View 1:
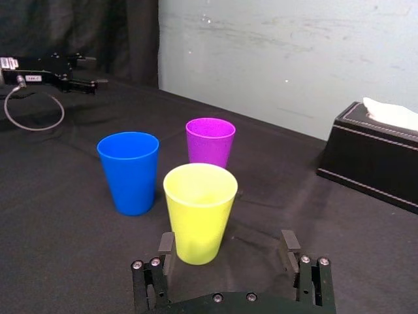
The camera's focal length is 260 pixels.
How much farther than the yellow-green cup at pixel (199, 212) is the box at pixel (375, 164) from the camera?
5.9 inches.
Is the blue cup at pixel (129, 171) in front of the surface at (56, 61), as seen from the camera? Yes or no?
Yes.
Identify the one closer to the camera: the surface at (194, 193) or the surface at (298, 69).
The surface at (194, 193).
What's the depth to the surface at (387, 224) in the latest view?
12.6 inches.
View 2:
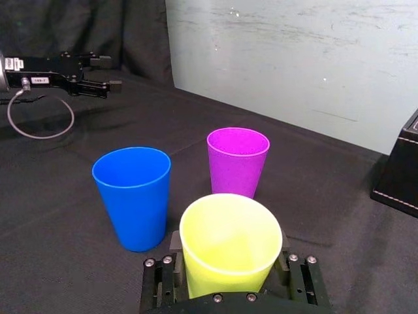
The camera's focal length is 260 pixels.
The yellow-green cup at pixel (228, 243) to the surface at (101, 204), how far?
6.9 inches.
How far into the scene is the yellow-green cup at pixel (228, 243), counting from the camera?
7.3 inches.
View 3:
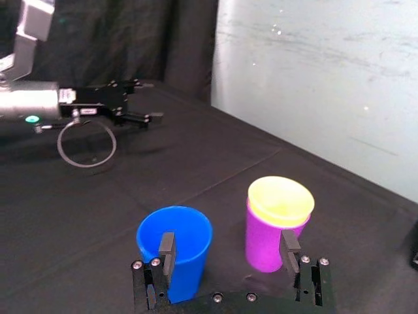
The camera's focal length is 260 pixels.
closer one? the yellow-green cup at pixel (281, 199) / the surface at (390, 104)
The yellow-green cup at pixel (281, 199).
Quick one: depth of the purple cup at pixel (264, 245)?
10.1 inches.
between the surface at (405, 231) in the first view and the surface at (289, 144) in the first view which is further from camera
The surface at (289, 144) in the first view.
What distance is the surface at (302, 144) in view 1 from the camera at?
19.7 inches.
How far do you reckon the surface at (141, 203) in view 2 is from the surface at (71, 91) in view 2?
10.8 inches.
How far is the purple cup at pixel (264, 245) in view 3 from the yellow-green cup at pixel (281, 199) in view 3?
2.0 inches.
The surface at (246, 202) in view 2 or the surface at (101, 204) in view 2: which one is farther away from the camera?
The surface at (101, 204) in view 2.
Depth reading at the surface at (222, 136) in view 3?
22.4 inches.
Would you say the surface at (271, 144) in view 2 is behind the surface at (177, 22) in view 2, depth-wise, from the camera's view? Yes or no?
No.
